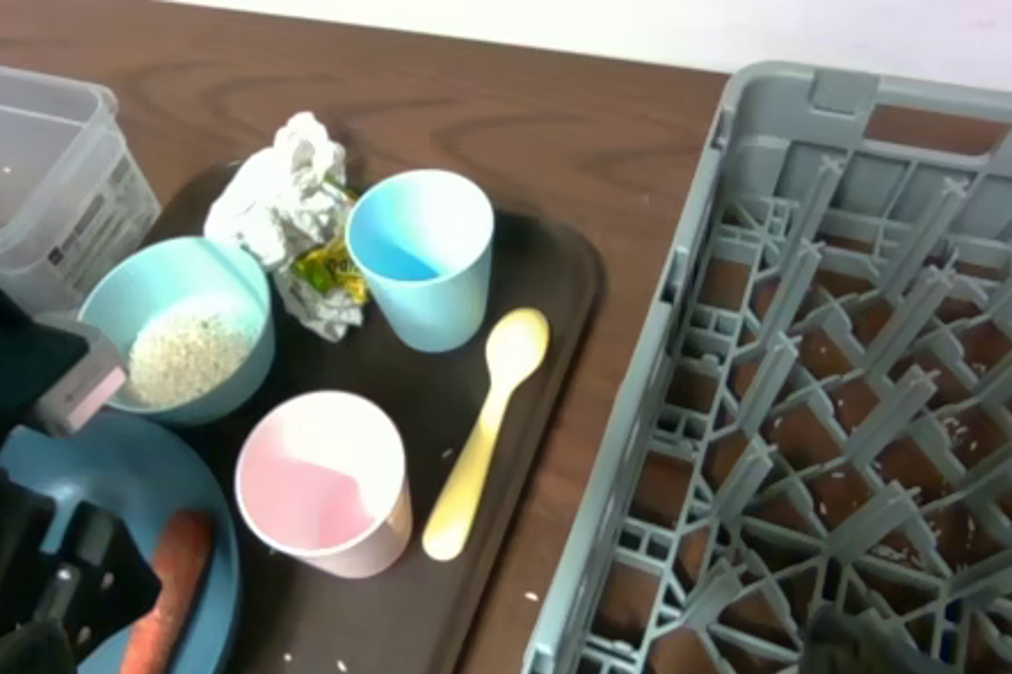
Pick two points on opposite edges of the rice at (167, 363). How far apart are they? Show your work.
Actual span ≈ 7.5 cm
Opposite edges: (128, 390), (232, 320)
Apparent span = √((232 - 128)² + (390 - 320)²) = 125 px
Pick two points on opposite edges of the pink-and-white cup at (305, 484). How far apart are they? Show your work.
Actual span ≈ 7.8 cm
Opposite edges: (236, 484), (407, 484)
Apparent span = 407 - 236 = 171 px
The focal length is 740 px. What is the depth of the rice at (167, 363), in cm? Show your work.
Depth = focal length × actual span / apparent span = 740 × 7.5 / 125 = 44.4 cm
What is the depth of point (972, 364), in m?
0.384
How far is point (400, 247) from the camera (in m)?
0.426
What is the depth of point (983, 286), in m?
0.396
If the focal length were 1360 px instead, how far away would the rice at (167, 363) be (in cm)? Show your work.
Depth = focal length × actual span / apparent span = 1360 × 7.5 / 125 = 81.6 cm
